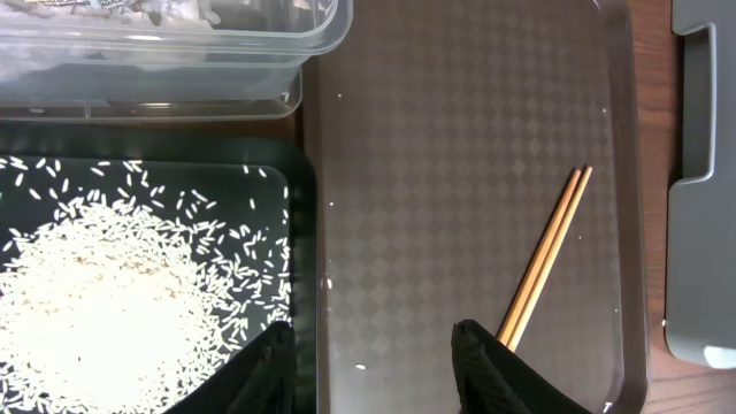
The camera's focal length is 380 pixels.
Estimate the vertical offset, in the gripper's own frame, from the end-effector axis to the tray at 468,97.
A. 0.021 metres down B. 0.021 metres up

B

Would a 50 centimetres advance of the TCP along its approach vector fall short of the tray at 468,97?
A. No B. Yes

A

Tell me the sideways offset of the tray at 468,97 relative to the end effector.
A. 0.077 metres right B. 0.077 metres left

A

